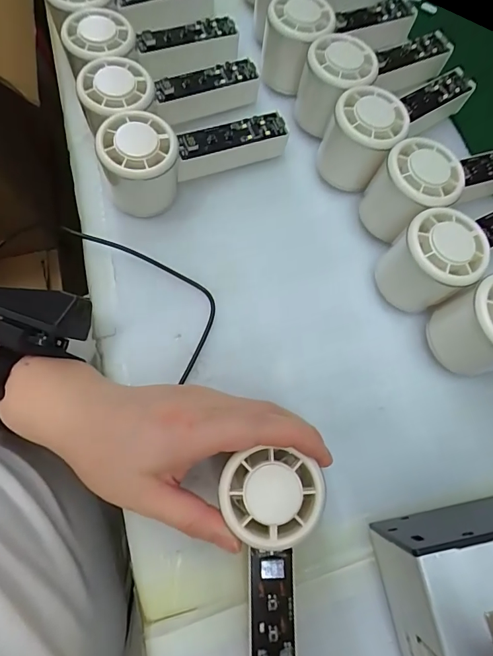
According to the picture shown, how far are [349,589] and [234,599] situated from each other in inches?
2.82

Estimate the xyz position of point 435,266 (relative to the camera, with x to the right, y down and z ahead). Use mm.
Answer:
(120, -39, 265)

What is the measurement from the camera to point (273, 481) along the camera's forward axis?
222mm

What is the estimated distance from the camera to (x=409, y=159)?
28.9cm

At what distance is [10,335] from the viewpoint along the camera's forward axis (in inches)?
9.80

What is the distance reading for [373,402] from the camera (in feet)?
0.970

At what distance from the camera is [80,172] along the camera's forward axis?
0.358m

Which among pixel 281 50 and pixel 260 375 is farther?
pixel 281 50

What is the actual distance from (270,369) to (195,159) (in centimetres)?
17.0

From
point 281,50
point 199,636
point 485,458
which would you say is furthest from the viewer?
point 281,50

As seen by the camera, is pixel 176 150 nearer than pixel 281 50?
Yes

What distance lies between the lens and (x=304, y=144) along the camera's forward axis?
36.5 centimetres

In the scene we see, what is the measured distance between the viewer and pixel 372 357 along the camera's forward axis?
0.999ft

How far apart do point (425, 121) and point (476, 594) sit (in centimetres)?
33.9

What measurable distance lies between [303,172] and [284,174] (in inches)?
0.63

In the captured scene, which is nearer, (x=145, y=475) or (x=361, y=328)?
(x=145, y=475)

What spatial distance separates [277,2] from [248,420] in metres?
0.339

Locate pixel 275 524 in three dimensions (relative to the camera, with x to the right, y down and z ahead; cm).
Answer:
(1.5, 10.2, 21.6)

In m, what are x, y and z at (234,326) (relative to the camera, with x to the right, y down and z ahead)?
(-0.009, -0.001, 0.314)

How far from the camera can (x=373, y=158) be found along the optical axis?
311mm

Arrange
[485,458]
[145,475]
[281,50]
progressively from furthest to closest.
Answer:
[281,50] > [485,458] > [145,475]

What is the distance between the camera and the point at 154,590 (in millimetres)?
260

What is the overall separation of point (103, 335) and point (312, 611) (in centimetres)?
23.3
